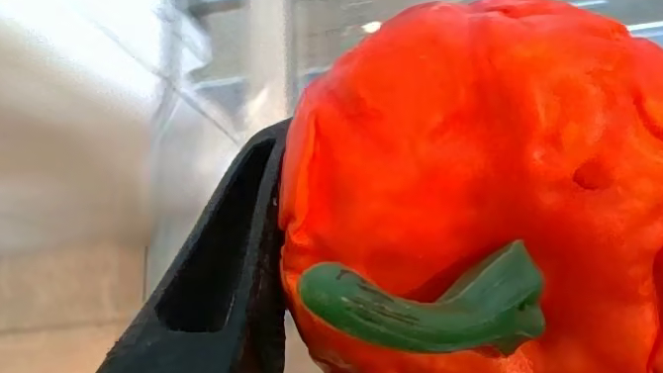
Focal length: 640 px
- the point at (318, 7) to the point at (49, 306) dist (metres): 1.08
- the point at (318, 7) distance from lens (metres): 0.48
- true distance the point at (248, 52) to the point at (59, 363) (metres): 1.04
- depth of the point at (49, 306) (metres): 1.35
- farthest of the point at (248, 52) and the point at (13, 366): point at (13, 366)
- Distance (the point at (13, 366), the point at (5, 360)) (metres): 0.02
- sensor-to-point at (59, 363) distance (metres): 1.32
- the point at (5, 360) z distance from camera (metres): 1.35
